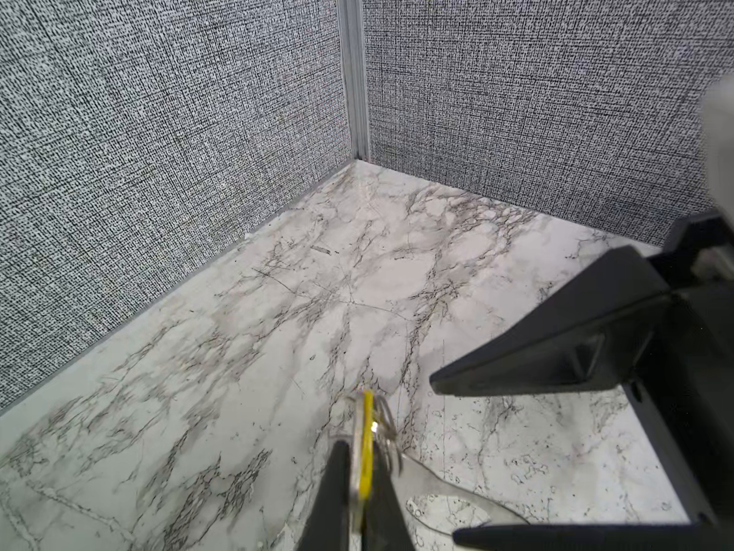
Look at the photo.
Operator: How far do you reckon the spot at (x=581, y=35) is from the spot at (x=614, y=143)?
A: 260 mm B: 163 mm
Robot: B: 163 mm
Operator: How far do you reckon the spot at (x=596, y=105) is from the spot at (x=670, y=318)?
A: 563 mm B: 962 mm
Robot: A: 563 mm
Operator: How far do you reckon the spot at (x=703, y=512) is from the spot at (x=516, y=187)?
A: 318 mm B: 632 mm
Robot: B: 632 mm
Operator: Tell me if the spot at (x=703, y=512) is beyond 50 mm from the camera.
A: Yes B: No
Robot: A: Yes
